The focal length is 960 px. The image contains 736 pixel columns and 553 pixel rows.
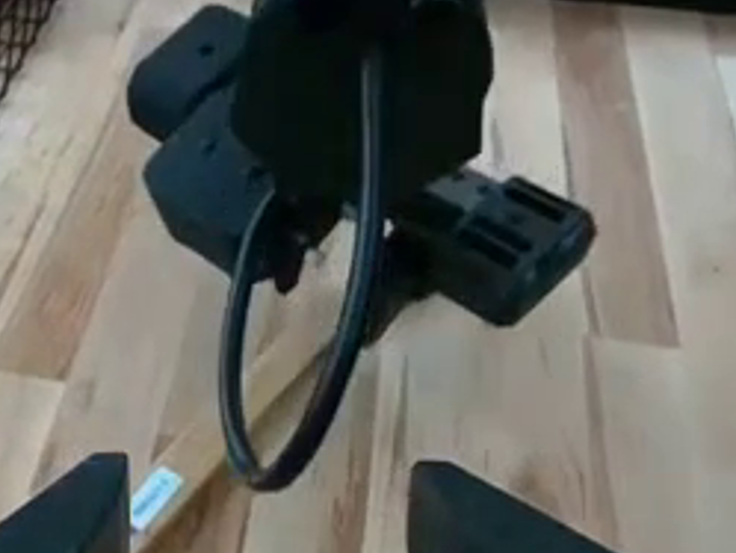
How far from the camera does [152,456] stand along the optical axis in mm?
376

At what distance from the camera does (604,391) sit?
1.432 ft

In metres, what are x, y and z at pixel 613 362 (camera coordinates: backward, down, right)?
(-0.449, 0.039, 0.106)

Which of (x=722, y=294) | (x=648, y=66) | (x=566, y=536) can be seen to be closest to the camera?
(x=566, y=536)

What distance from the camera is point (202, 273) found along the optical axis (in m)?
0.455

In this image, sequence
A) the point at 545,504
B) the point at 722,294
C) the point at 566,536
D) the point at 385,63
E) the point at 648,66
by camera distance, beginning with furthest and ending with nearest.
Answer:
the point at 648,66
the point at 722,294
the point at 545,504
the point at 385,63
the point at 566,536

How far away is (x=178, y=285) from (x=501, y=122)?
224 mm

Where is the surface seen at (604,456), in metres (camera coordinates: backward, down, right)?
(-0.410, 0.074, 0.094)

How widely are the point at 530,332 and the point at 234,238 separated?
20.0cm

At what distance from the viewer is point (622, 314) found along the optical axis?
47.2 cm

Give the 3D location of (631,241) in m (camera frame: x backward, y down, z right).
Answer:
(-0.513, -0.016, 0.127)

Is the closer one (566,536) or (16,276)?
(566,536)

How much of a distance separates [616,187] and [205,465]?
28.2 centimetres

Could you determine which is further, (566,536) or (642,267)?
(642,267)

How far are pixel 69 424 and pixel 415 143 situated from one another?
0.209 meters

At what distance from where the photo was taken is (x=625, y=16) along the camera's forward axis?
2.228 feet

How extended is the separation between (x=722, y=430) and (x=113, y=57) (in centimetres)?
39.1

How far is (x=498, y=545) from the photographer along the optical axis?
0.275ft

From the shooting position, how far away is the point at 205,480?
371 millimetres

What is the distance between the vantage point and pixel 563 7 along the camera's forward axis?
2.224 feet

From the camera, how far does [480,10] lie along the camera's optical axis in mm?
231

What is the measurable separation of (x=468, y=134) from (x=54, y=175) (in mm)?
308

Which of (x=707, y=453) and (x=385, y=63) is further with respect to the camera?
(x=707, y=453)
